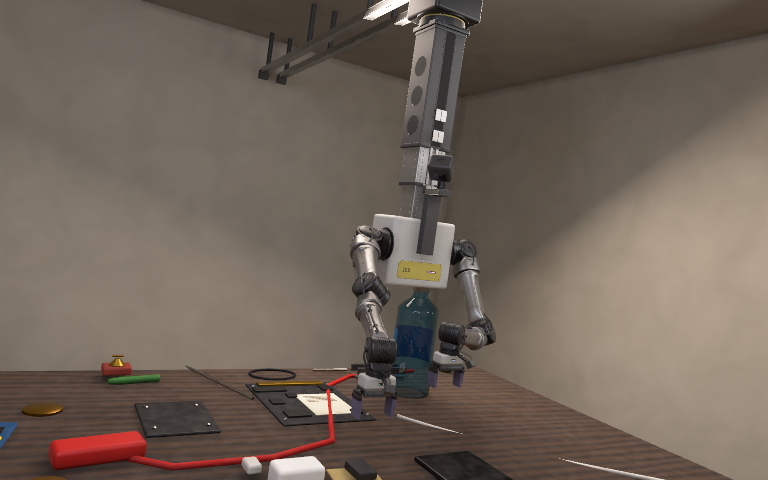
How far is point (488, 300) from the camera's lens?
4553mm

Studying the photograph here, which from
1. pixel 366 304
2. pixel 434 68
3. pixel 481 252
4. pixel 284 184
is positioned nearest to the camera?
pixel 366 304

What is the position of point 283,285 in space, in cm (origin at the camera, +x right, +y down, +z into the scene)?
(-79.3, 35.9, 444.2)

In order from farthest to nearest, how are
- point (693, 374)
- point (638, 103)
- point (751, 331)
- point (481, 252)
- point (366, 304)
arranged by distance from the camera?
point (481, 252) > point (638, 103) > point (693, 374) > point (751, 331) > point (366, 304)

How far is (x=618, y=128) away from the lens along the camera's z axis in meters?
3.665

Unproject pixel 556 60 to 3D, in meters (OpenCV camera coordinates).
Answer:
(1.167, -1.214, 3.810)

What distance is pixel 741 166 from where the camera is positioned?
2.980 m

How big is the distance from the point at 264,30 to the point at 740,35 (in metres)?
2.973

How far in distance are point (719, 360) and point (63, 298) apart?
3.940 metres

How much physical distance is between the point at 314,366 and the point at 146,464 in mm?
3203

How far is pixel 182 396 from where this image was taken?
6.637 ft

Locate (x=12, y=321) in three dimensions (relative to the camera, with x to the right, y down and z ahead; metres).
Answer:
(-2.344, 0.514, 3.554)

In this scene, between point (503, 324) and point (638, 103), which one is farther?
point (503, 324)

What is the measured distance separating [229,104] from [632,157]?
9.156 ft

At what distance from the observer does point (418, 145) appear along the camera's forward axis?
223.4cm

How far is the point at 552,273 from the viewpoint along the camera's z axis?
4.010 meters

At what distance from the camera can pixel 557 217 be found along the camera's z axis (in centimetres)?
402.6

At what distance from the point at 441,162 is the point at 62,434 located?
4.881 feet

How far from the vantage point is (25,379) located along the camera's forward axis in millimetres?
1975

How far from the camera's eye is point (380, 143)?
4.765m

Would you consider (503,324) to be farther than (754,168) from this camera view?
Yes

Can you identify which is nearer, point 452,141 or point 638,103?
point 638,103

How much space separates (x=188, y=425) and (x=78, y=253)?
8.069 ft
